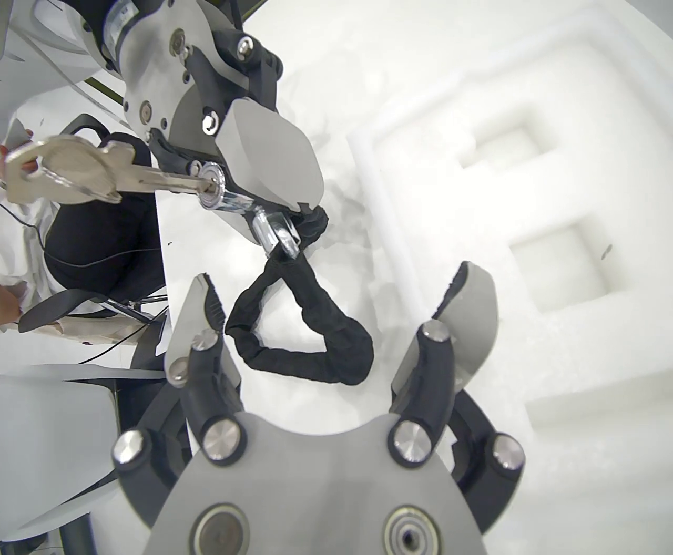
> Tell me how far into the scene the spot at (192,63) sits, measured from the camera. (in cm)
10.0
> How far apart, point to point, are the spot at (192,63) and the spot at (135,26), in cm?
4.8
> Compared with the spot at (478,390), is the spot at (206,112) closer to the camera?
Yes.
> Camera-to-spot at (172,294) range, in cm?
36.5
